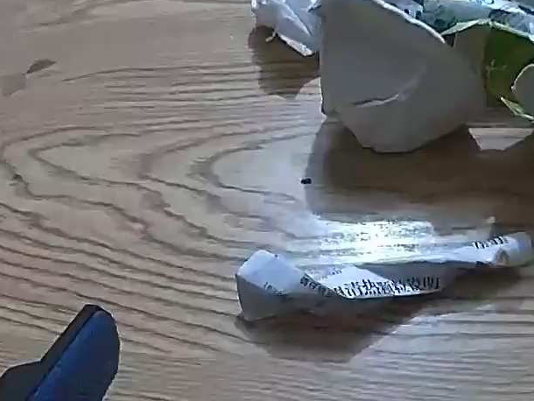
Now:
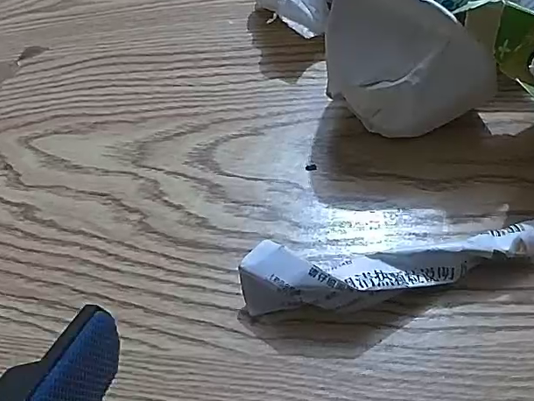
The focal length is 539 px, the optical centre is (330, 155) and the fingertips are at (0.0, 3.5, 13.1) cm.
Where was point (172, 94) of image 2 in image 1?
[175, 108]
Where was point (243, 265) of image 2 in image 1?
[240, 273]
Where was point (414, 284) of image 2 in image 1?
[400, 292]
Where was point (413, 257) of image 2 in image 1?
[400, 267]
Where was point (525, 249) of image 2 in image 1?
[508, 261]
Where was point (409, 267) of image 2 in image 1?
[396, 277]
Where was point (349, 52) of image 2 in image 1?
[342, 72]
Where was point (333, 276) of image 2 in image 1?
[323, 284]
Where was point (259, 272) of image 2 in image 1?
[254, 280]
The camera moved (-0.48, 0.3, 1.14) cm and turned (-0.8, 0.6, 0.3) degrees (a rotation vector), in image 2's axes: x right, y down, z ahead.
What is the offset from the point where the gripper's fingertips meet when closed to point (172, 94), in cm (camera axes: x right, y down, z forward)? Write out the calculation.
In image 1: (175, 108)
Lens distortion: small
Corrected for the turn = (175, 108) rotated by (0.8, -0.6, -0.3) degrees = (168, 101)
Shift in y = 101 − 94 = 7 px, too small to triangulate
Depth ≈ 25.8 cm
Right of the camera ≈ -7.8 cm
Down from the camera ≈ -3.1 cm
From the fingertips = (right, down, depth) − fingertips = (-7.8, -3.1, 25.8) − (0.0, 3.5, 13.1) = (-7.8, -6.6, 12.7) cm
Between the fingers? no
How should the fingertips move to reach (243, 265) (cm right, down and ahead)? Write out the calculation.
In image 1: (240, 273)
Lens distortion: small
Corrected for the turn = (240, 273) rotated by (0.8, -0.6, -0.3) degrees = (235, 266)
Shift in x = 235 − 243 = -8 px, too small to triangulate
Depth ≈ 17.3 cm
Right of the camera = (x − centre x) × depth / focal length = (243 − 330) × 17.3 / 539 = -2.8 cm
Down from the camera = (y − centre y) × depth / focal length = (265 − 155) × 17.3 / 539 = 3.5 cm
From the fingertips = (right, down, depth) − fingertips = (-2.8, 3.5, 17.3) − (0.0, 3.5, 13.1) = (-2.8, 0.0, 4.2) cm
Between the fingers? no
